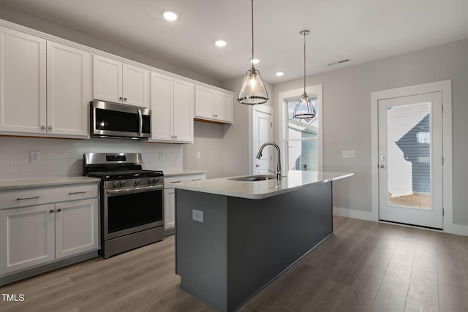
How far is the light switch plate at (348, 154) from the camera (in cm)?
431.6
